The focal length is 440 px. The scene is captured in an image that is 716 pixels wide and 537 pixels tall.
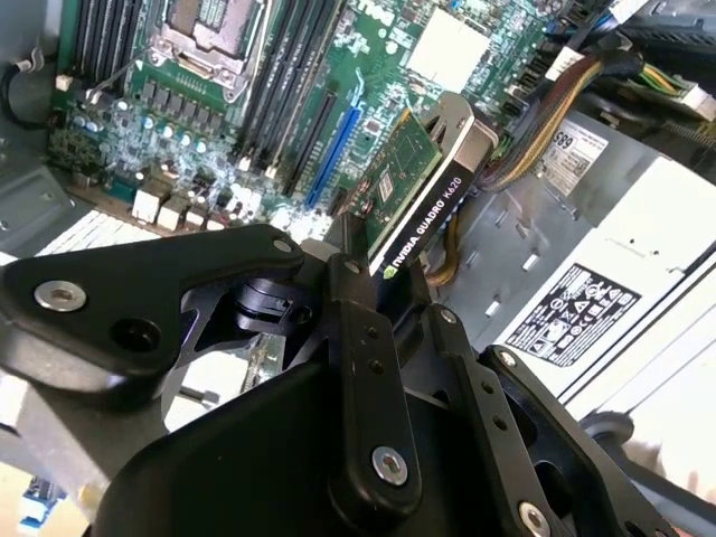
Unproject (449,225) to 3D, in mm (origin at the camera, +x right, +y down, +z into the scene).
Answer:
(79, -36, 378)

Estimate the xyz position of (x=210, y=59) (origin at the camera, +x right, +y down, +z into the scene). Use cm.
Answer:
(-10.4, -14.8, 31.3)

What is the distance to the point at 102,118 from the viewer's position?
13.29 inches

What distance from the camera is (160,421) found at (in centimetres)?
6.7

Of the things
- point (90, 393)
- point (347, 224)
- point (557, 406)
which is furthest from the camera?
point (347, 224)

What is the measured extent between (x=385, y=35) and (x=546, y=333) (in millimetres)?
228

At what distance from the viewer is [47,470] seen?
0.211ft

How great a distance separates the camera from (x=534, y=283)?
25.7cm

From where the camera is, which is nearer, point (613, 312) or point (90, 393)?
point (90, 393)

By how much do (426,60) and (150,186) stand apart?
9.15 inches

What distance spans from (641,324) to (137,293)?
10.98 inches

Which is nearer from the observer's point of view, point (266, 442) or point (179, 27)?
point (266, 442)

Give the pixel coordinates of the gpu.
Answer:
[420, 191]

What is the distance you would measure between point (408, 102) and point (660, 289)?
8.20 inches

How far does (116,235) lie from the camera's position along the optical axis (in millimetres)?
328

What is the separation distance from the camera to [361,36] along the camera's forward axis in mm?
310

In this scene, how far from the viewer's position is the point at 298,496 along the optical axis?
0.199 feet

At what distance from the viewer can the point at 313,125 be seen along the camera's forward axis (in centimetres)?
33.9
